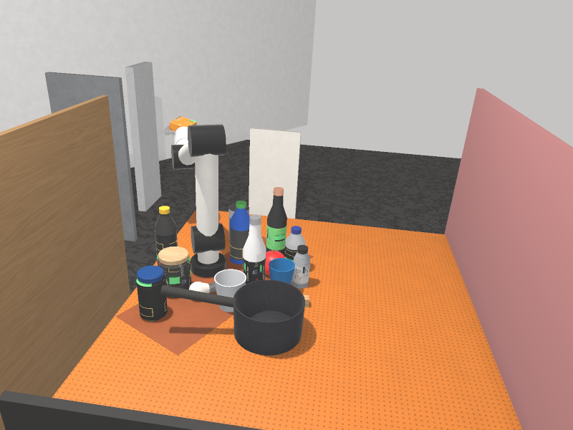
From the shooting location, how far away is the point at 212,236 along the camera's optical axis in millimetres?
1285

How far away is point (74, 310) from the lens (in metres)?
1.542

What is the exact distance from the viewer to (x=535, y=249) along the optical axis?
3.020 ft

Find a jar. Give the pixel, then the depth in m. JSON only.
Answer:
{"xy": [151, 293], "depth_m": 1.093}

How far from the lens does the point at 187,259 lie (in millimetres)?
1205

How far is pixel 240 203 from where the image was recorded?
133.9 cm

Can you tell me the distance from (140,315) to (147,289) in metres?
0.107

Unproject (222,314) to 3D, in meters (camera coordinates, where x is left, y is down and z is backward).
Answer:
(0.164, 0.255, -1.170)

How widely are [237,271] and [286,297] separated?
0.490 feet

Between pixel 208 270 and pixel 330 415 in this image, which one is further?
pixel 208 270

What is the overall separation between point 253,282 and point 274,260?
5.56 inches

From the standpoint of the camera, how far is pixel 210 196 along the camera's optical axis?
1.226m

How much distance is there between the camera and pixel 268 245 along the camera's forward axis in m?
1.406

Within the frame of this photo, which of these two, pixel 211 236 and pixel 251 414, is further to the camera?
pixel 211 236

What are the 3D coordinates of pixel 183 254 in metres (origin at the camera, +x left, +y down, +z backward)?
(0.270, 0.104, -1.204)

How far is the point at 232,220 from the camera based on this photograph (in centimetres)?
134.9

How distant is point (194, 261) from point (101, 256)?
0.551m

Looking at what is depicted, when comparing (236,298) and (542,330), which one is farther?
(236,298)

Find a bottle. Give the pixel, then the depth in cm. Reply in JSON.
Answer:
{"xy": [254, 251], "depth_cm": 118.0}
